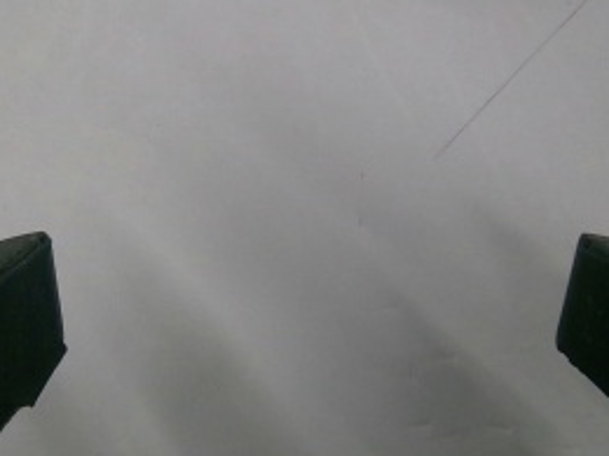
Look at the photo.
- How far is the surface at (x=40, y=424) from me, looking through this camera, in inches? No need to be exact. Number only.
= 4
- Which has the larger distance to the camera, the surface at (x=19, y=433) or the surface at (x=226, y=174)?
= surface at (x=226, y=174)
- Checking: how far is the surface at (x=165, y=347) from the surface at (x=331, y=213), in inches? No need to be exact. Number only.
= 2
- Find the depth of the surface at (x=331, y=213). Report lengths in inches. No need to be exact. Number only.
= 5
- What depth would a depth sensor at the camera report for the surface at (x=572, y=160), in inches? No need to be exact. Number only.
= 6
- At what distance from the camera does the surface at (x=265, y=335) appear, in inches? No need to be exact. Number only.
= 5
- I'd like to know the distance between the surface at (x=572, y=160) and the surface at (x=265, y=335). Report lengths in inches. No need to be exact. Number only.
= 4
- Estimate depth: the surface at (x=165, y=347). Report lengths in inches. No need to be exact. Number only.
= 5
